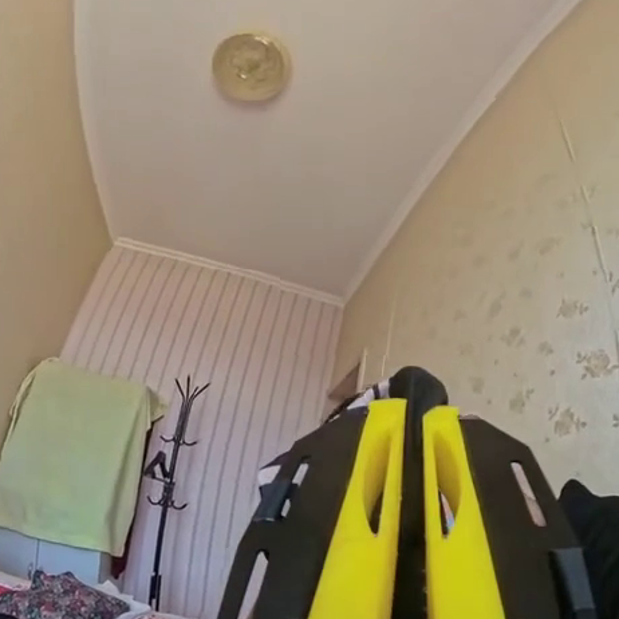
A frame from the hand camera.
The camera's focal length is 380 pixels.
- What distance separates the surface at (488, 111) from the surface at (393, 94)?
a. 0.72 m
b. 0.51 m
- b
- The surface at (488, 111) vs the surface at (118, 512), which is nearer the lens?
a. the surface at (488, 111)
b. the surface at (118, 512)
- a
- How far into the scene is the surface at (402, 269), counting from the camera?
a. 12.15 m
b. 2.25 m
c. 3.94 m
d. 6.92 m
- b
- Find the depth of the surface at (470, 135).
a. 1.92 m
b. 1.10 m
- a
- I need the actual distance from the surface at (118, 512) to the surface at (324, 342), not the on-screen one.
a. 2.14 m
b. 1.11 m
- a
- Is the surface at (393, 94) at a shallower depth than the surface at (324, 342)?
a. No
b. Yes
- b
